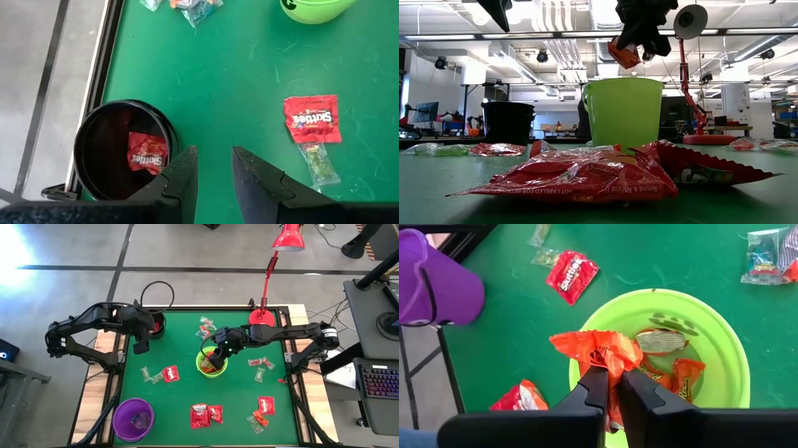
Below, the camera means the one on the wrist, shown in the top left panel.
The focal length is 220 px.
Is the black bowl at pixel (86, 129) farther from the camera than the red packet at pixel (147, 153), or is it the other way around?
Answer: The red packet
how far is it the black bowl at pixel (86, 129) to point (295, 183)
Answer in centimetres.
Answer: 31.4 cm
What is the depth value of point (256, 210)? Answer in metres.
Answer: 0.074 m
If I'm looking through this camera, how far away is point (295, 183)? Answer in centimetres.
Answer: 6.8 cm
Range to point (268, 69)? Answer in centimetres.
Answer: 37.2 cm
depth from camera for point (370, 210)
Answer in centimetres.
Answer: 3.5 cm
